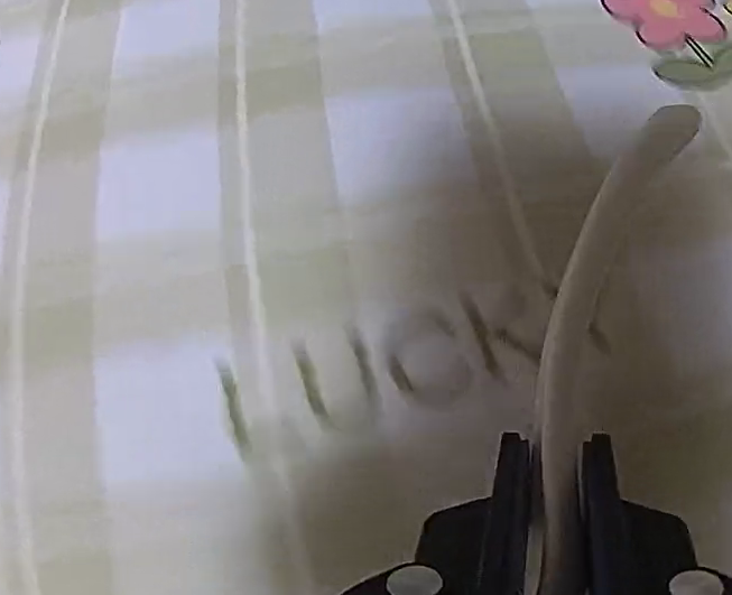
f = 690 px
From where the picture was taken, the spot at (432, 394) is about 6 in away.
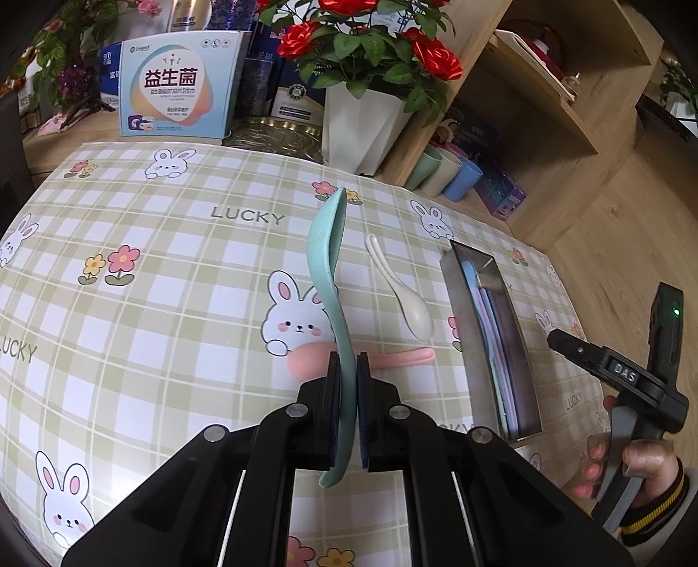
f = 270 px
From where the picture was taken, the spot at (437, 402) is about 10 in away.
